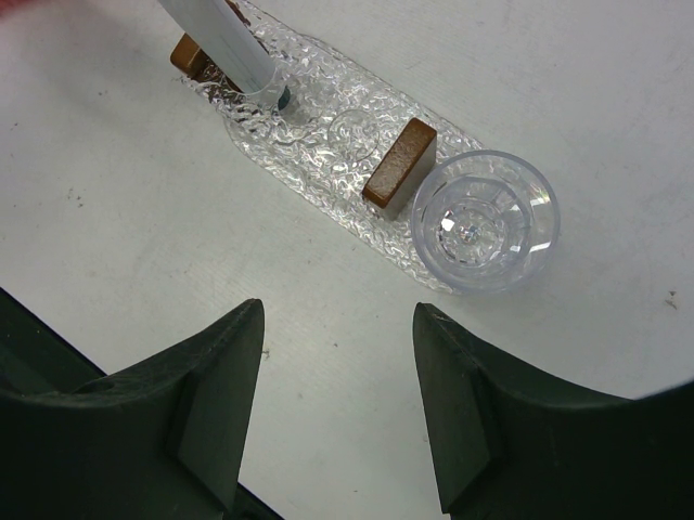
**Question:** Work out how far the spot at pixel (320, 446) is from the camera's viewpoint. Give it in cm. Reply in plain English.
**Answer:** The distance from the camera to the spot at pixel (320, 446) is 35.0 cm.

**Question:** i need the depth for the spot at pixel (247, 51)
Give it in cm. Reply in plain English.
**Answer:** The estimated depth of the spot at pixel (247, 51) from the camera is 26.7 cm.

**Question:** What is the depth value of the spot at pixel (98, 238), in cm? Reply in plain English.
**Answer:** The camera is separated from the spot at pixel (98, 238) by 39.8 cm.

